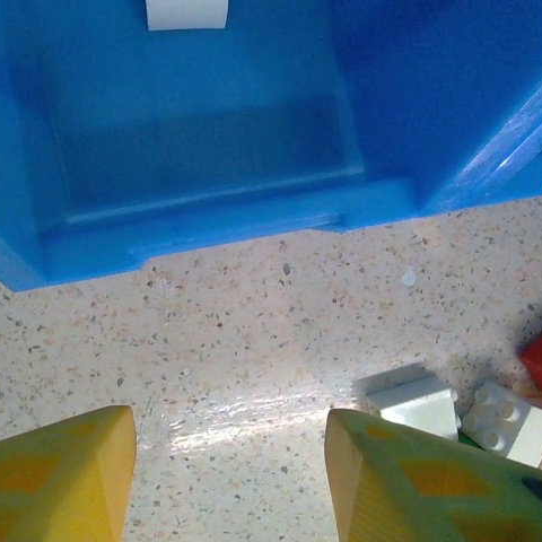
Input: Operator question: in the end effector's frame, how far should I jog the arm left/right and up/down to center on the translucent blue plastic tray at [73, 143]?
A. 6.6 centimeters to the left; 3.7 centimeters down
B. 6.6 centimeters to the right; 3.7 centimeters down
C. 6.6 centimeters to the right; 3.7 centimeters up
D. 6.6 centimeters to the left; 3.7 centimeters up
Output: D.
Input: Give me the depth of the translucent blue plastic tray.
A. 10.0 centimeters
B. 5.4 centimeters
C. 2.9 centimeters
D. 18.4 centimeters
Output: D.
